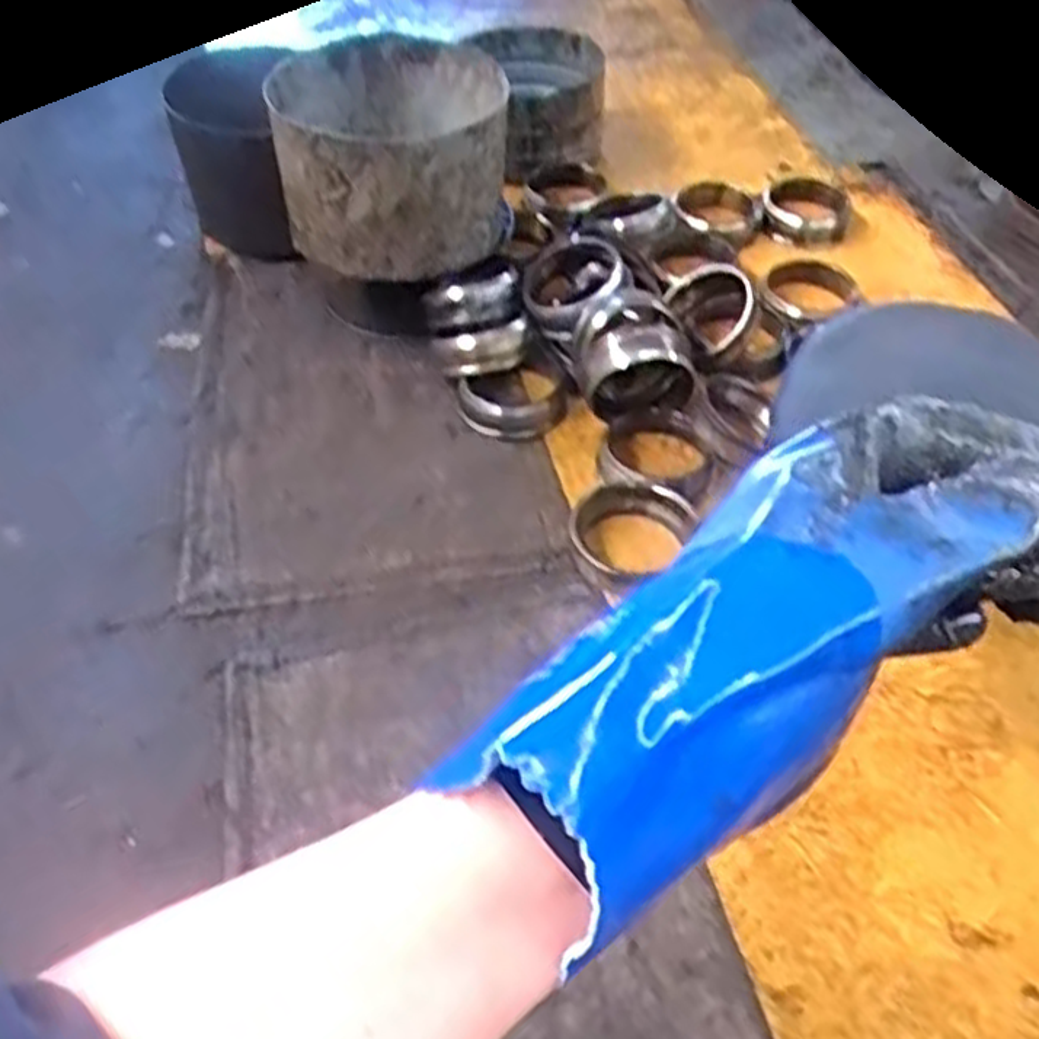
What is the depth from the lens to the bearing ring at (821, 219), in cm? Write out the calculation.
Opposite edges: (763, 209), (850, 209)
Actual span parallel to the image plane ≈ 12.8 cm
Span in the image = 850 - 763 = 87 px
Focal length ≈ 1010 px
Depth = focal length · actual span / span in the image = 1010 · 12.8 / 87 = 148.6 cm
